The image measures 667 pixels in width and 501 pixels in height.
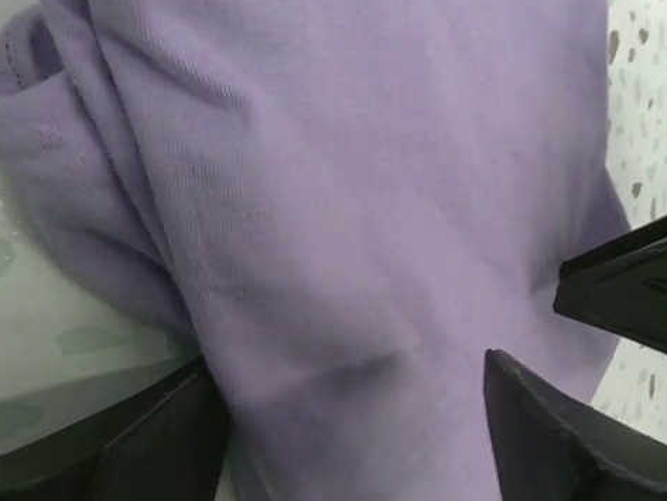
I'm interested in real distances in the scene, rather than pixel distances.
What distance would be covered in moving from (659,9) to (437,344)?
1.194 ft

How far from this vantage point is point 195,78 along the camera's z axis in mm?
107

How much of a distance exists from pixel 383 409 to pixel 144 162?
94mm

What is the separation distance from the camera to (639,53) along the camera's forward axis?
1.198ft

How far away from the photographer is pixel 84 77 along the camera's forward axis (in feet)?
0.353

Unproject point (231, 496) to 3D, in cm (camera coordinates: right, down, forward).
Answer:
(-2.9, 7.0, 15.7)

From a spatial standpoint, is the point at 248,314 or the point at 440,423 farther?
the point at 440,423

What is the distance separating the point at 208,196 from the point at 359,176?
0.169 feet

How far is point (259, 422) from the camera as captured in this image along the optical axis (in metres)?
0.132

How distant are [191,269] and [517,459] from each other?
77 mm

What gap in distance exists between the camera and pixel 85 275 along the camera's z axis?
0.130 m

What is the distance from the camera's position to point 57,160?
11.2 cm

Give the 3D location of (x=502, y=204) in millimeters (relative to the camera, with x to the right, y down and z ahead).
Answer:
(64, -17, 206)

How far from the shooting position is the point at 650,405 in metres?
0.405

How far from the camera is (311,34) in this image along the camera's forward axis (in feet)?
0.439

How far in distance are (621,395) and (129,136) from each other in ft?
1.202

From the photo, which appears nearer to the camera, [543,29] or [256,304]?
[256,304]

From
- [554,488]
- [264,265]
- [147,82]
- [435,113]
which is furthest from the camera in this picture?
[435,113]

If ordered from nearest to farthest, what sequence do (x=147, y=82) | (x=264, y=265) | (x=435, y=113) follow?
(x=147, y=82), (x=264, y=265), (x=435, y=113)

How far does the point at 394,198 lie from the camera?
0.166 metres

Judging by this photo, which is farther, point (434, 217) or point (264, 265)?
point (434, 217)

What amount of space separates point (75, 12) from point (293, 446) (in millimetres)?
104

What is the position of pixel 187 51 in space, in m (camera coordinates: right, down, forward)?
(-0.027, -0.037, 0.106)
